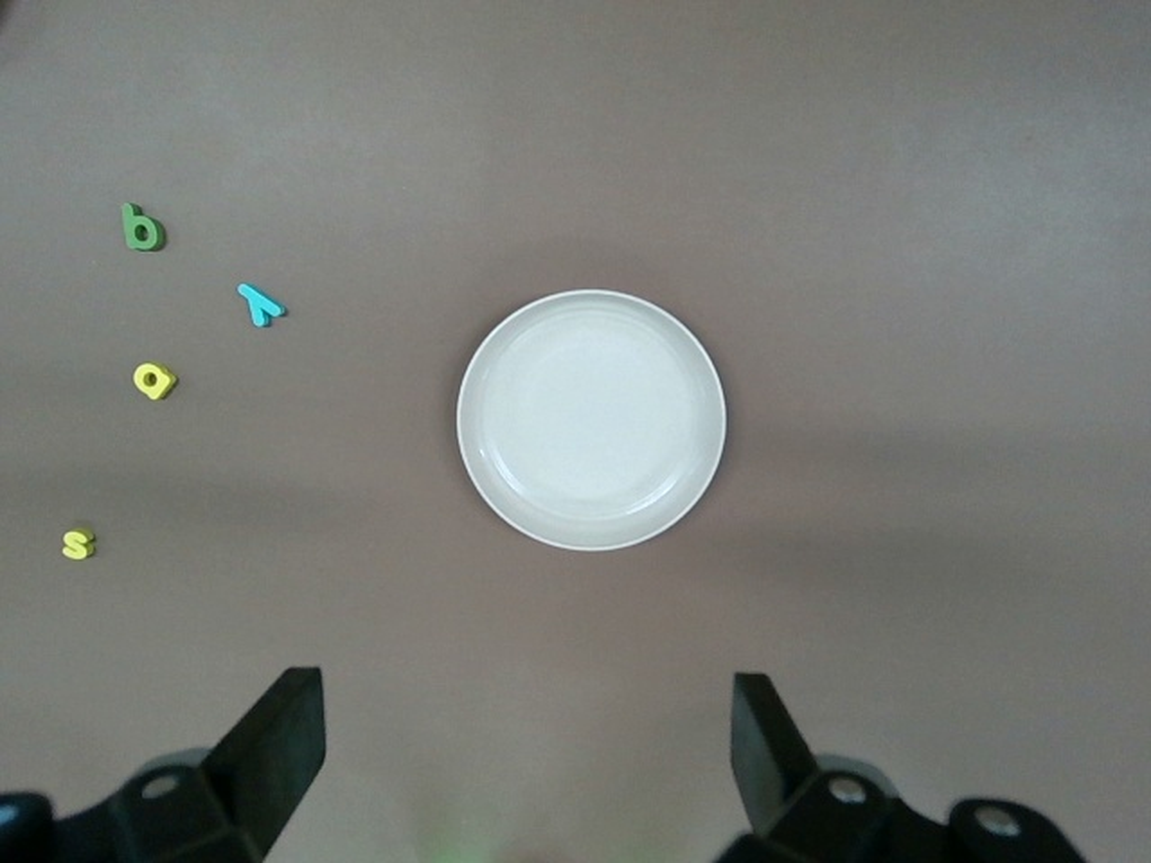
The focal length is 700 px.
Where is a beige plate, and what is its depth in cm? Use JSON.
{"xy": [590, 418], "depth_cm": 53.3}
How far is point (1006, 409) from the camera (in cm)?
52.4
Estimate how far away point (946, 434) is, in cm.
53.0
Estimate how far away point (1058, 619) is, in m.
0.564
